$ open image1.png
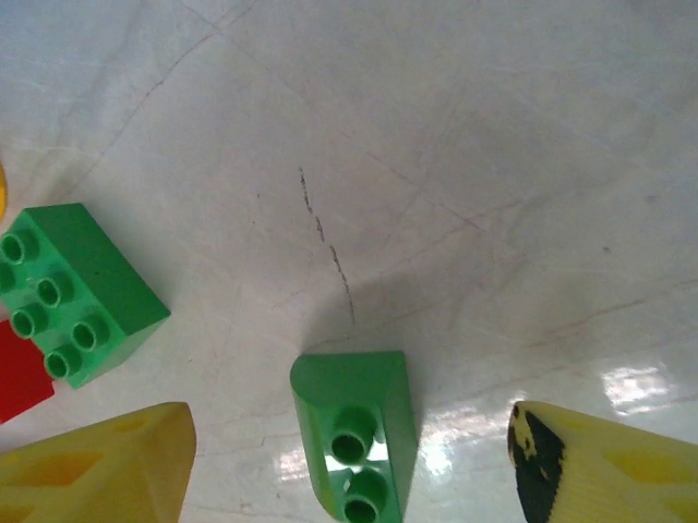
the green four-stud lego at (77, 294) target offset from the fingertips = 3.1 in left, 0.4 in up, 1.5 in forward
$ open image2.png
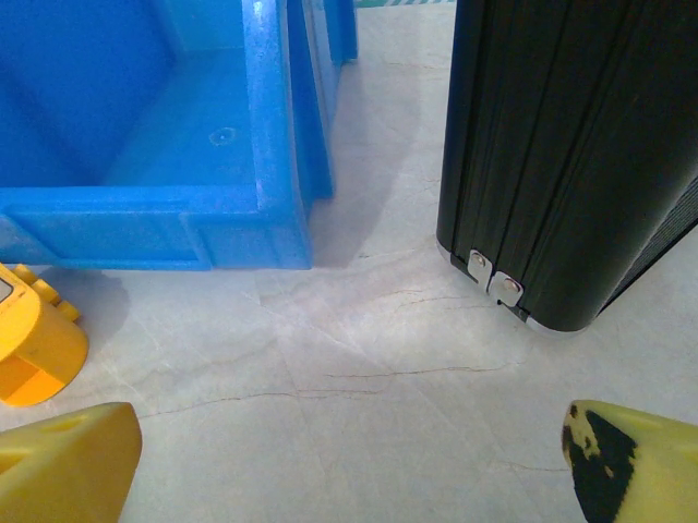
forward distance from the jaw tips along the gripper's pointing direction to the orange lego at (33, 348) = 2.2 in
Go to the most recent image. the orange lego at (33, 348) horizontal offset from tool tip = 4.5 in left
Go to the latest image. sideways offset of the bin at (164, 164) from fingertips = 4.2 in left
